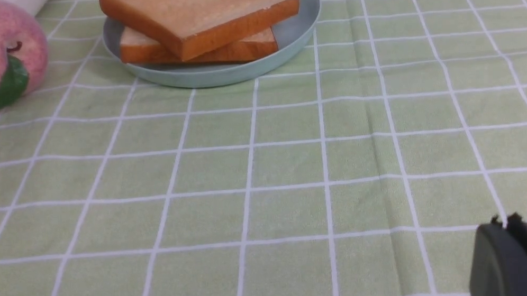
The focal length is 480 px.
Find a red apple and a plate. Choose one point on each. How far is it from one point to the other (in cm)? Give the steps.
Red apple: pixel (6, 35), depth: about 33.8 cm
Plate: pixel (293, 31), depth: about 41.1 cm
Gap across the image: about 19.8 cm
Depth gap = 41.1 - 33.8 = 7.3 cm
Total distance = sqrt(gap across the image^2 + depth gap^2) = sqrt(19.8^2 + 7.3^2) = 21.1 cm
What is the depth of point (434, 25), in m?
0.412
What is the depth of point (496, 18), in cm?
41.3
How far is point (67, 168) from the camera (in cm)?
31.6
